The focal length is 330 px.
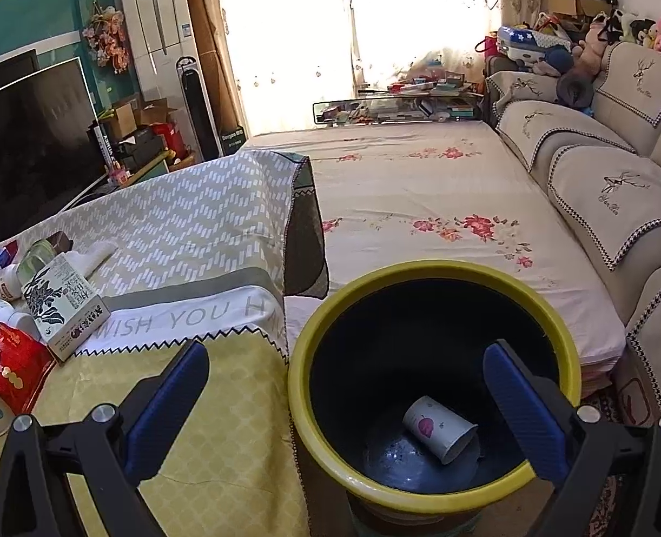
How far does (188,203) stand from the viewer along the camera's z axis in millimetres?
395

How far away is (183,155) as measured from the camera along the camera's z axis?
2.25 metres

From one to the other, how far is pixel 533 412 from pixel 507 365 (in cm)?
2.1

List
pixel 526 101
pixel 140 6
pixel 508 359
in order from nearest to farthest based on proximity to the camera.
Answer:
pixel 508 359 → pixel 526 101 → pixel 140 6

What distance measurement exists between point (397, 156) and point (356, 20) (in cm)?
135.0

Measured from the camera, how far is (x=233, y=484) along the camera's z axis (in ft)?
0.47

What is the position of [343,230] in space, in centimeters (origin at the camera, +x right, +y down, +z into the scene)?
(4.8, -13.9, 122.1)

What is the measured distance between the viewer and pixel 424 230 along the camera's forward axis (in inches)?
45.50

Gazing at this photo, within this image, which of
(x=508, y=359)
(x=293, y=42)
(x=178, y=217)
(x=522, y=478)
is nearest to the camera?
(x=508, y=359)

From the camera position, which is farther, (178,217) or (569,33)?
(569,33)

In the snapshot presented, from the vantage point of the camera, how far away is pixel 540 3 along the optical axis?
1.56m

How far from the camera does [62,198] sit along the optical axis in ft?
4.78

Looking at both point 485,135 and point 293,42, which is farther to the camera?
point 293,42

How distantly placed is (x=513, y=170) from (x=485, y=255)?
737 mm

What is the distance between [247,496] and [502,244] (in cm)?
110.6

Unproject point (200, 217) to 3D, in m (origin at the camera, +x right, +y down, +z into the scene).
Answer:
(-0.153, -0.058, 0.368)

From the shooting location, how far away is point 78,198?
1.55 m

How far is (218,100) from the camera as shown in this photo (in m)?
2.41

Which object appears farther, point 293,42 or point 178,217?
point 293,42

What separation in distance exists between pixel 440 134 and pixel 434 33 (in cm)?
97.5

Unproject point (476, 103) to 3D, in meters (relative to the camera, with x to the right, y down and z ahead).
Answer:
(1.069, -1.209, 2.069)

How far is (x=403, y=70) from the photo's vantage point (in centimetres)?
226.9

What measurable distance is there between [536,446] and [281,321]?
0.21 metres
